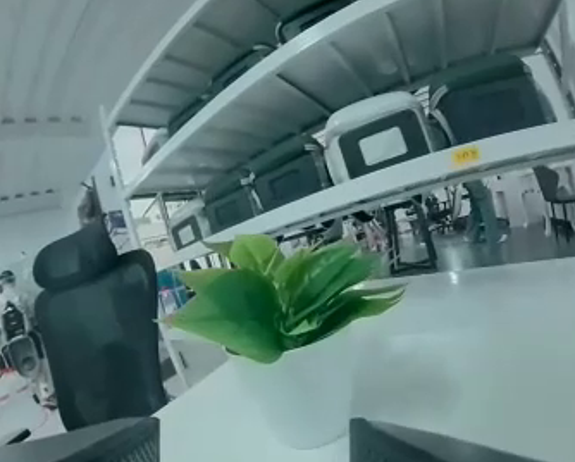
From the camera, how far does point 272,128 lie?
1213 millimetres

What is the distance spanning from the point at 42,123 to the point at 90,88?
692 mm

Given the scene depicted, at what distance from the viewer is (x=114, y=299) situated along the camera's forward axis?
601 millimetres

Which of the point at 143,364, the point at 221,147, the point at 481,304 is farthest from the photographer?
the point at 221,147

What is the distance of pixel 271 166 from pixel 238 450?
86.8 centimetres

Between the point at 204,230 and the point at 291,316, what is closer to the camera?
the point at 291,316

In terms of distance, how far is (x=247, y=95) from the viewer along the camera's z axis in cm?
84.3

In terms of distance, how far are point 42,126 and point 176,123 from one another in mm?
2301

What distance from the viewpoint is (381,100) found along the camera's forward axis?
74.0cm

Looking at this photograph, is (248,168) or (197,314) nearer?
(197,314)

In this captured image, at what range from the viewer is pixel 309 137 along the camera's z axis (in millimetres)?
897

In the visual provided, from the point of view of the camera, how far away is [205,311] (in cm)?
15.1

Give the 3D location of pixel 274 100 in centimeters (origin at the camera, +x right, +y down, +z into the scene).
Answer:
(-3.8, -48.2, 95.4)

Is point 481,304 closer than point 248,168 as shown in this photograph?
Yes

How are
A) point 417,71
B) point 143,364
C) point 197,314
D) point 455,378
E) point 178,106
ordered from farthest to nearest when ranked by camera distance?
point 178,106 > point 417,71 > point 143,364 > point 455,378 > point 197,314

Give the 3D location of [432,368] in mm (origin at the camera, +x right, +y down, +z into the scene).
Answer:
(169, 144, 252)

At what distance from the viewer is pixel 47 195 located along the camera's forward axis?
10.638ft

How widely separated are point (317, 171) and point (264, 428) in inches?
30.04

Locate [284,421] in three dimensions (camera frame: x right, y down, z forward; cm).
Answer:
(0.2, 15.0, 17.3)

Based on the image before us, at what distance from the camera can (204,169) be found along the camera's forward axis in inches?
55.87

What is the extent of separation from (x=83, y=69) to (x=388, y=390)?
9.632 ft

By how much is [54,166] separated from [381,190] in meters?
3.933

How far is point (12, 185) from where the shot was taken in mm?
2532
